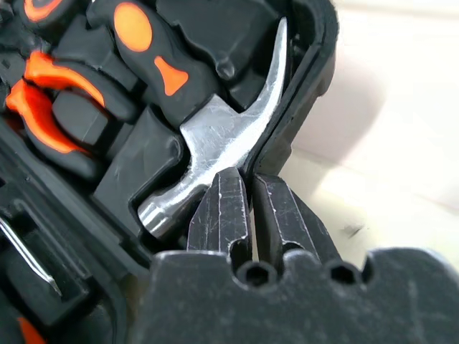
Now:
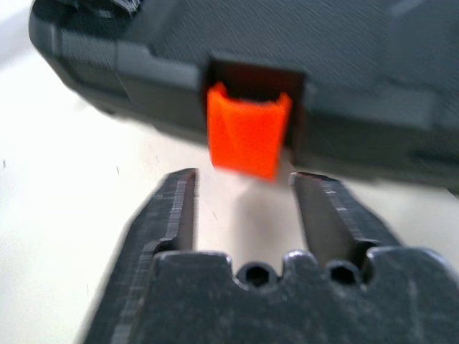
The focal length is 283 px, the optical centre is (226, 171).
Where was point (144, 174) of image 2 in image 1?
out of view
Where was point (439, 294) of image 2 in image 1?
on the gripper
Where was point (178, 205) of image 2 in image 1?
moved
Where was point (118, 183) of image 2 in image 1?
out of view
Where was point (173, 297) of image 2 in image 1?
on the gripper
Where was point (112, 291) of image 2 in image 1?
on the gripper
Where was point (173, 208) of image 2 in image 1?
moved
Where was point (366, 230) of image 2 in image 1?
on the gripper
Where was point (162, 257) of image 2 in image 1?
on the gripper
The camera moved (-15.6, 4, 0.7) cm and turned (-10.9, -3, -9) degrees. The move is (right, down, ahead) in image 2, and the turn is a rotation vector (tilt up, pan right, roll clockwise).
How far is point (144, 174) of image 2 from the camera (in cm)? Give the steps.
Match in image 1: out of view, so can't triangulate
Depth ≈ 15.0 cm
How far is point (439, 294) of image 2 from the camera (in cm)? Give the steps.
Match in image 1: it moves with the camera, so can't triangulate
Depth ≈ 5.3 cm
